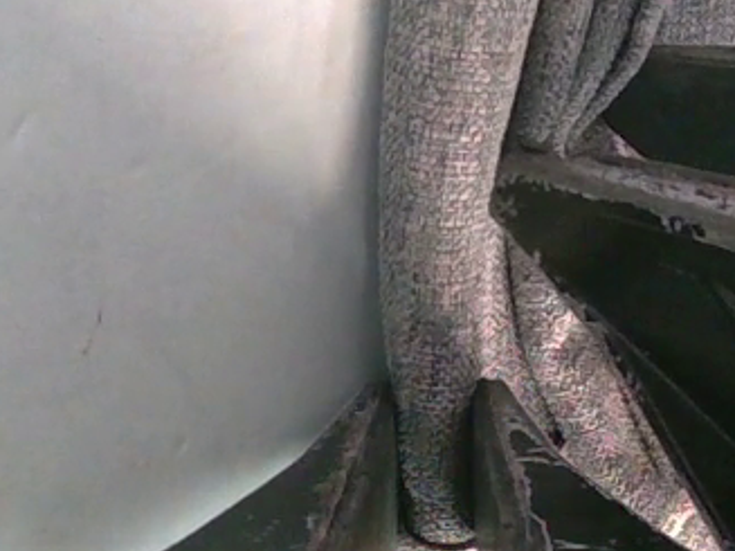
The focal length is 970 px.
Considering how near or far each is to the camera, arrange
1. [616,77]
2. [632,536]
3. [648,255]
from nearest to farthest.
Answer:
[632,536] → [648,255] → [616,77]

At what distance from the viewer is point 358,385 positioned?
5.72 inches

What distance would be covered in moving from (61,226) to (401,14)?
46mm

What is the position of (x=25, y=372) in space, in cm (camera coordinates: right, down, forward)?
(-3.4, 1.0, 9.9)

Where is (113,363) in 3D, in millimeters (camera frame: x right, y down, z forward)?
(-28, 10, 107)

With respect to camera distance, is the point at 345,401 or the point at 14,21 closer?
the point at 14,21

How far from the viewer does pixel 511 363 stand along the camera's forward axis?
14.2 centimetres

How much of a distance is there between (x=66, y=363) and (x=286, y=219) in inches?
1.25

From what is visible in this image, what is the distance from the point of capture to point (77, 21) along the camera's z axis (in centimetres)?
8.9

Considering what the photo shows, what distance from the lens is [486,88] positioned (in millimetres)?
116

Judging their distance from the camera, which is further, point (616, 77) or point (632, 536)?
point (616, 77)

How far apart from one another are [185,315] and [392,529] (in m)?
0.05

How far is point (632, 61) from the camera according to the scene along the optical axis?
134 mm

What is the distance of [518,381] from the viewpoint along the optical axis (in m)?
0.14

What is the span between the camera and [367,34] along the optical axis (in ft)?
0.39

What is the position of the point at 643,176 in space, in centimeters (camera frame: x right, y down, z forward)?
(3.4, -1.2, 11.8)

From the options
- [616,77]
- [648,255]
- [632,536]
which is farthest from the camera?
[616,77]

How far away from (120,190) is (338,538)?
4.1 centimetres

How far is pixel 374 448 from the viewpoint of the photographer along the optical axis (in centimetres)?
12.5

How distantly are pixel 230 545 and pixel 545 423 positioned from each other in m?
0.08

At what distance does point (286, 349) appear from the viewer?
12.9 cm

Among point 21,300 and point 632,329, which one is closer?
point 21,300

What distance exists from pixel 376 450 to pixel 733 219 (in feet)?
0.18
